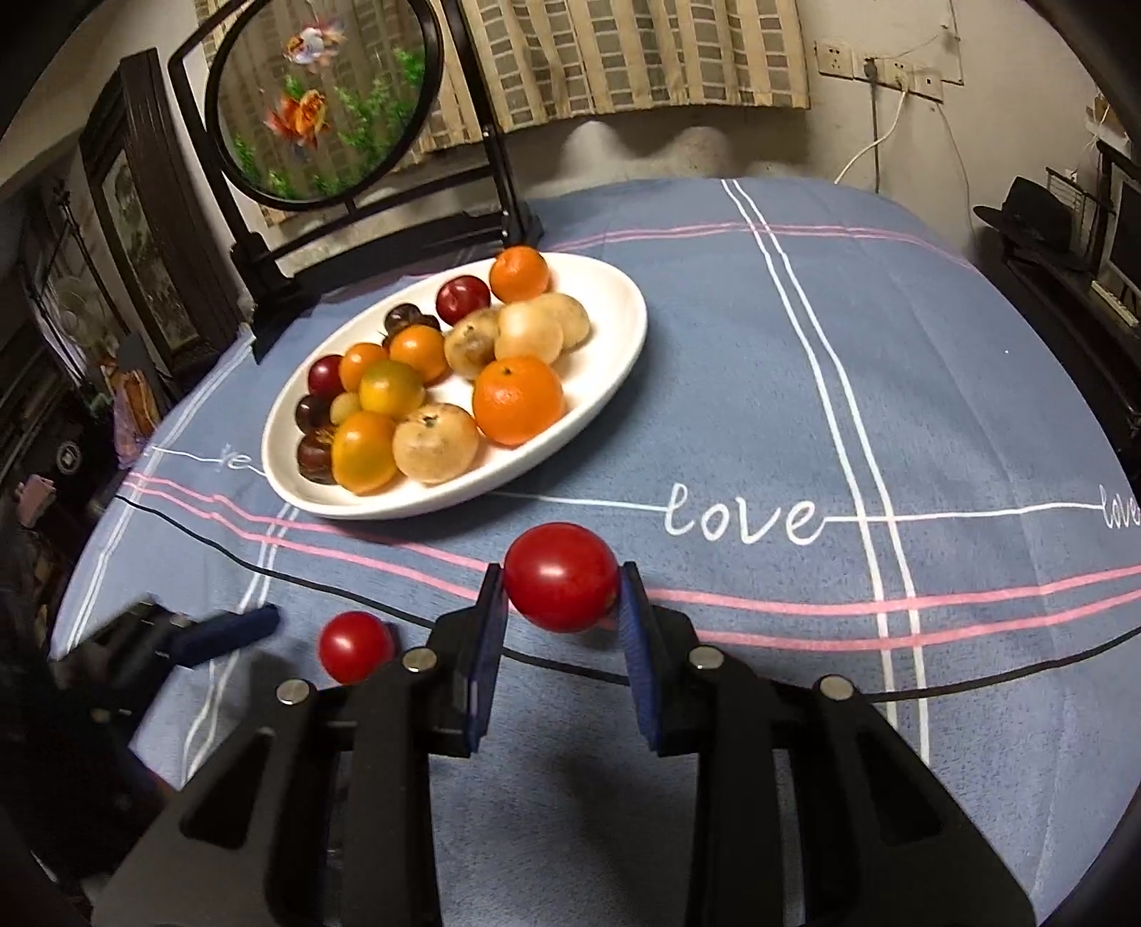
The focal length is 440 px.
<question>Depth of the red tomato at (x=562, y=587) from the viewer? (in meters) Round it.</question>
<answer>0.10</answer>
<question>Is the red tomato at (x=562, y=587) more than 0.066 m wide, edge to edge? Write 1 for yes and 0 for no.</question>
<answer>0</answer>
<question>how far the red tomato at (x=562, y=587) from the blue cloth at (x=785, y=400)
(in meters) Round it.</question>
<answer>0.15</answer>
